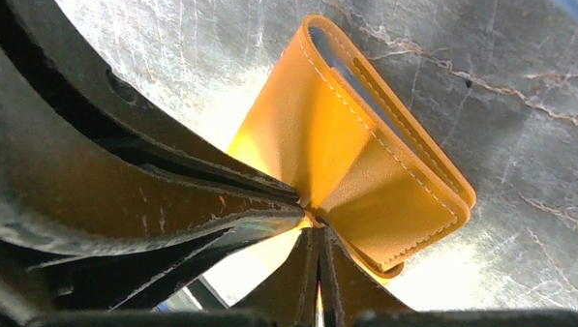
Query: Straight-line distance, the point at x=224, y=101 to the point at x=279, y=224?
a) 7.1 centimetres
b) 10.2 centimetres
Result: a
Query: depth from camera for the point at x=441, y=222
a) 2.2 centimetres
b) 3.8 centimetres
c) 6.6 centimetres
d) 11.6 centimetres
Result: d
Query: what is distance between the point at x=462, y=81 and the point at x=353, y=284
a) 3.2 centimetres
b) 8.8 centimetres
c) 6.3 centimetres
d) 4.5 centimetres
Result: c
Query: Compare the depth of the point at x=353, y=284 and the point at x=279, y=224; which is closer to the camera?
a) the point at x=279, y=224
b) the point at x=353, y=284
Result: b
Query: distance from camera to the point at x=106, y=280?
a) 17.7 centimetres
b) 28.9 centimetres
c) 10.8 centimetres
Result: c
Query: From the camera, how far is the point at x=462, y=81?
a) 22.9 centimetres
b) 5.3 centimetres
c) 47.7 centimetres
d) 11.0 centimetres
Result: d
